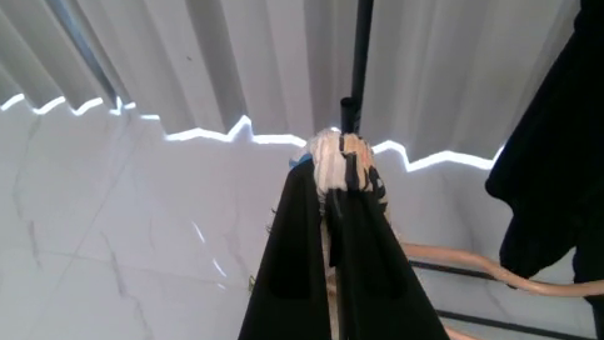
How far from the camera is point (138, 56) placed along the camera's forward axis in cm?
131.9

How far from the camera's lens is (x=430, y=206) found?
54.45 inches

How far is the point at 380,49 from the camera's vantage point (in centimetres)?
117.0

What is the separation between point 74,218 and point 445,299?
1290 millimetres

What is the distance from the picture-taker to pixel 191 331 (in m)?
1.19

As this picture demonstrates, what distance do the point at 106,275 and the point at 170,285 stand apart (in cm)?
22.6

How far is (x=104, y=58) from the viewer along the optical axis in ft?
4.81

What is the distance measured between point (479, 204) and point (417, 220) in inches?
8.75

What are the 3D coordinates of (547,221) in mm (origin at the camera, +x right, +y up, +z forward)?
(409, -87, 689)

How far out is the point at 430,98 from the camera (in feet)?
4.14

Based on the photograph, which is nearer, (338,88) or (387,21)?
(387,21)

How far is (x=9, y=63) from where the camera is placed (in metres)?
1.57

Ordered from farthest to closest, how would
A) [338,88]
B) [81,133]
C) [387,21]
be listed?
[81,133]
[338,88]
[387,21]

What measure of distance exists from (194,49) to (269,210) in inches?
22.49

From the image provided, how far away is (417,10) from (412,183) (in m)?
0.59

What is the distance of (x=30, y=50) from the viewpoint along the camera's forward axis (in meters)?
1.51

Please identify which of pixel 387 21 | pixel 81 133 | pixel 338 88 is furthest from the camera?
pixel 81 133

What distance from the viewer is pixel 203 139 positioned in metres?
1.57

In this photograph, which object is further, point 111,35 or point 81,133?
point 81,133

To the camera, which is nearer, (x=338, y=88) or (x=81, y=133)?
(x=338, y=88)

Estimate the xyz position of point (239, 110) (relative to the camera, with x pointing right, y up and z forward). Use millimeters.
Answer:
(-236, 220, 1516)

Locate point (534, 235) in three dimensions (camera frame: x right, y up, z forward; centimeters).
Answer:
(40.5, -11.5, 71.9)

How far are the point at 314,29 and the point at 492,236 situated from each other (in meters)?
0.86
